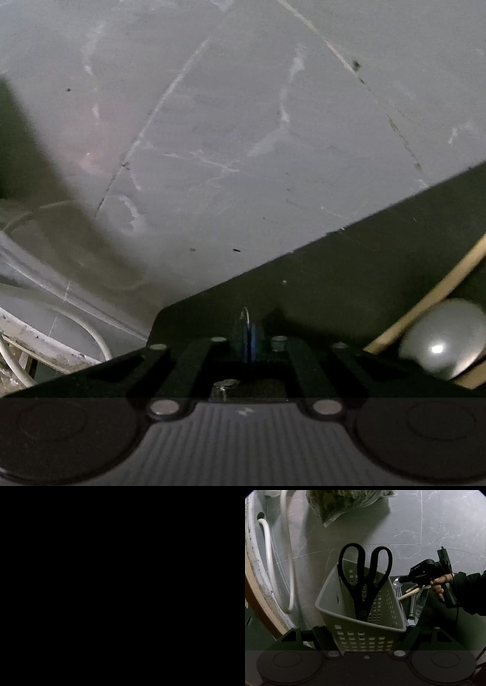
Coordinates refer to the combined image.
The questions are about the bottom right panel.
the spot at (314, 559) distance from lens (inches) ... 15.1
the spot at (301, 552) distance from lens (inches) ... 14.0
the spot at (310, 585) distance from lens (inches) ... 17.5
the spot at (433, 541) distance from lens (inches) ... 15.6
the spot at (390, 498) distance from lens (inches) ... 11.2
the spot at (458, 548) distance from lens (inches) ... 16.5
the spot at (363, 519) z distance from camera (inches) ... 12.8
